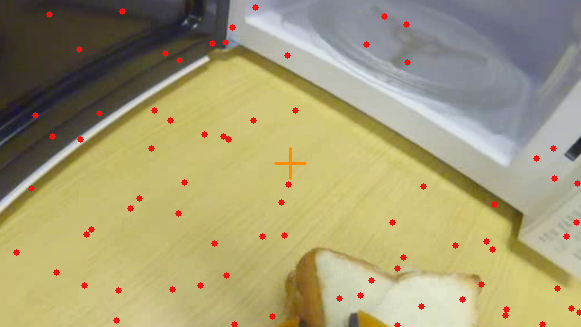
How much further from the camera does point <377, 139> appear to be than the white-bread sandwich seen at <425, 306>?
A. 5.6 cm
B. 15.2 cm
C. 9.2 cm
B
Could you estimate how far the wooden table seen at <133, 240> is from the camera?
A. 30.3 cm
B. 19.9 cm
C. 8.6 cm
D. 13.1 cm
B
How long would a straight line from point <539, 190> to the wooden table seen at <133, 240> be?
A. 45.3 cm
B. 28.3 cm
B
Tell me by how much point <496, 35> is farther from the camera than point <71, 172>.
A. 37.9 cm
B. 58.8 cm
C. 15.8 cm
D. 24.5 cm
C
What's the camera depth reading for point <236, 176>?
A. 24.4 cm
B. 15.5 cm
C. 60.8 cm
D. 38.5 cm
A
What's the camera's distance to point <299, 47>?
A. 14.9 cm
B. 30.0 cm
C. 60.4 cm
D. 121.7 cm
B
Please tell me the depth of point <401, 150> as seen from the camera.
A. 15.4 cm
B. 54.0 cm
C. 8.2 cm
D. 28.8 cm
D
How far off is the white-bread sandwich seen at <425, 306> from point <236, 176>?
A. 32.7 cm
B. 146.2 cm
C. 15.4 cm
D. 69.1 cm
C
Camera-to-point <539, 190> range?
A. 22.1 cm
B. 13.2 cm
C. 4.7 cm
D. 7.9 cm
A
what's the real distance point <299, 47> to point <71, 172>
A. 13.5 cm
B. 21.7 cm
B
